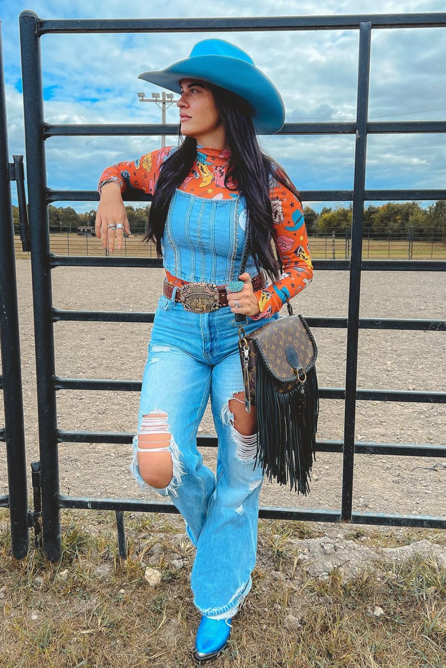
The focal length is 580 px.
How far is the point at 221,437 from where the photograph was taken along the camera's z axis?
7.25 feet

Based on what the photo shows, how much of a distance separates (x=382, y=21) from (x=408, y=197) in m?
0.67

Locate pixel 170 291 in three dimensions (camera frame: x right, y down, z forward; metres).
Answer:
(-0.19, -0.16, 2.17)

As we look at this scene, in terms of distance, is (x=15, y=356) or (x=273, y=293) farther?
(x=15, y=356)

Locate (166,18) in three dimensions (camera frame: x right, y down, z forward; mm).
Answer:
(-224, -1242, 2303)

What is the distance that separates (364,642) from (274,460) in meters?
0.84

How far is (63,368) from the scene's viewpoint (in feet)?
20.7

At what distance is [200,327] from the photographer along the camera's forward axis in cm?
209

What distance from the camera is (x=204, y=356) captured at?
2131 mm

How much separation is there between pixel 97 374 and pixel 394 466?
10.7ft

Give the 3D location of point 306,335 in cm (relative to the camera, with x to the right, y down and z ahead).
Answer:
(31, 0, 218)

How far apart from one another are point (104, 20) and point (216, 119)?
0.69 metres

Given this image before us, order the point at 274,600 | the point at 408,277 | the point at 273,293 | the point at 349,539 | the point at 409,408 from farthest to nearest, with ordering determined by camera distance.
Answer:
the point at 408,277 > the point at 409,408 > the point at 349,539 > the point at 274,600 > the point at 273,293

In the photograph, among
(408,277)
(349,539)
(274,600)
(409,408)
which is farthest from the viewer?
(408,277)

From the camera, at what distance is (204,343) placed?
2102 mm

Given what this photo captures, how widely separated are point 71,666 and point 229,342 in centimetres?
133

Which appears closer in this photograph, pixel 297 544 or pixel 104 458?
pixel 297 544

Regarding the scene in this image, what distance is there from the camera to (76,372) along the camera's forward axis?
20.0 feet

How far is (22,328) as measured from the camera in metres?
8.41

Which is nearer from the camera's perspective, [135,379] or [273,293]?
[273,293]

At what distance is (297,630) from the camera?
7.63ft

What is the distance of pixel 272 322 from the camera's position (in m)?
2.06

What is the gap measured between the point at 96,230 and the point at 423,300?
11050 millimetres
